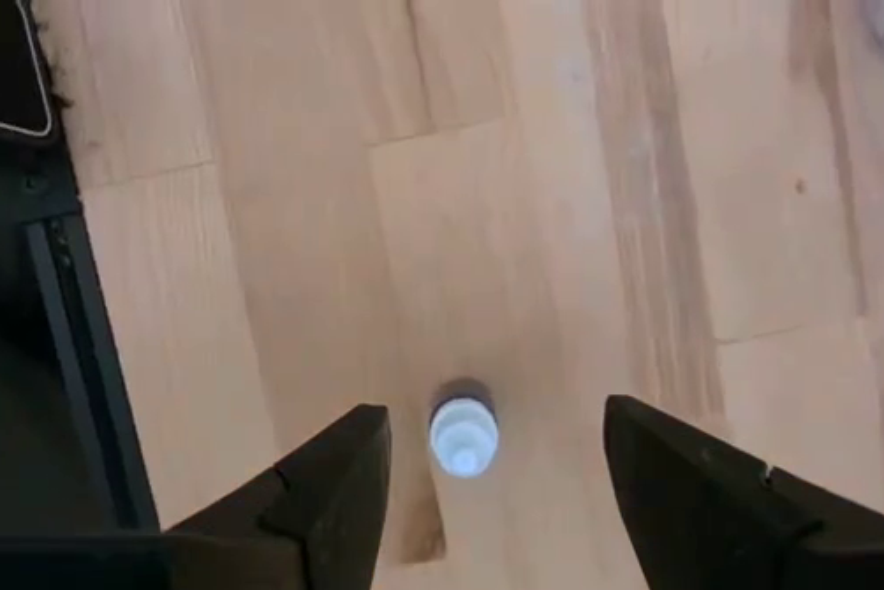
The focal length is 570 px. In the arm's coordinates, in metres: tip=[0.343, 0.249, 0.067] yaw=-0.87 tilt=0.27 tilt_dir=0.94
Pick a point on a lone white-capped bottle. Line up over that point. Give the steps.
Lone white-capped bottle: at (464, 437)
Going straight down, the gripper lands at: (493, 359)
Gap right in the picture ≈ -0.008 m
Gap up in the picture ≈ -0.014 m
Picture right, in the arm's axes = (cos(yaw), sin(yaw)) = (cos(-0.87), sin(-0.87)) = (0.645, -0.764)
Picture up, in the arm's axes = (-sin(yaw), cos(yaw)) = (0.764, 0.645)
Move = gap right * picture right + gap up * picture up = -0.008 * (0.645, -0.764) + (-0.014) * (0.764, 0.645) = (-0.016, -0.003) m
New position = tip + move = (0.343, 0.249) + (-0.016, -0.003) = (0.327, 0.246) m
Length of the move = sqrt((-0.016)^2 + (-0.003)^2) = 0.016 m
Lined up already (within 0.02 m)? 0.016 < 0.02, so yes
